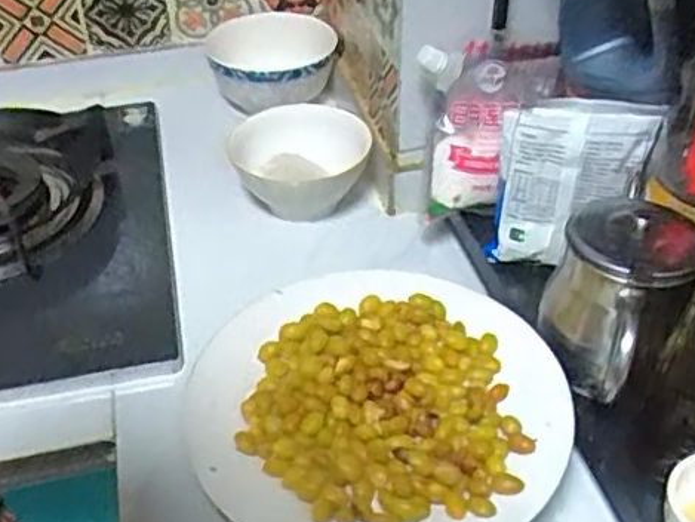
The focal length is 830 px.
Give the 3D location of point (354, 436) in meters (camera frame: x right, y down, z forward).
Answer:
(0.004, 0.108, 0.517)

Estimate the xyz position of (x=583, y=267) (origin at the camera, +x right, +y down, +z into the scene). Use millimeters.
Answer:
(153, 4, 547)

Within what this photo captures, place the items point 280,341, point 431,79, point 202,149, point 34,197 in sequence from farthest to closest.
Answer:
1. point 202,149
2. point 34,197
3. point 431,79
4. point 280,341

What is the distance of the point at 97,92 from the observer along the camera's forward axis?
1.011 m

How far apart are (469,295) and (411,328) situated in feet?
0.167

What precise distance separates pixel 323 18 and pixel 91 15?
11.04 inches

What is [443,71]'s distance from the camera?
703 mm

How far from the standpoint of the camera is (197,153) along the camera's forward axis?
1001 millimetres

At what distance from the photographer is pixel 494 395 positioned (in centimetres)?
54.9

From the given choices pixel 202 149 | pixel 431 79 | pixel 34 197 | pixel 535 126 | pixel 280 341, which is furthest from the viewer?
pixel 202 149

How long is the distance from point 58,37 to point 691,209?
2.483ft

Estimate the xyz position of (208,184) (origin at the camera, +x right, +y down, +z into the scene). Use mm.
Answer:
(-170, -93, 1011)

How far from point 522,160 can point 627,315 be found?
0.576ft

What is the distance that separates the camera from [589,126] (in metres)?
0.635

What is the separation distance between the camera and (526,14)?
730mm

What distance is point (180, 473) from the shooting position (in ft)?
1.968

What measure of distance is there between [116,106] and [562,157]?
0.582 meters

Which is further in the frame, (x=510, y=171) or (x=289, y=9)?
(x=289, y=9)

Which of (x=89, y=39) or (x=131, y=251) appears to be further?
(x=89, y=39)

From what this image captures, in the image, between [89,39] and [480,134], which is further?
[89,39]

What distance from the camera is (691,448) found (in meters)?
0.505

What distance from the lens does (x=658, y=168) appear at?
2.060 feet

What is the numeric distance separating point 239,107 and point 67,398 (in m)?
0.430
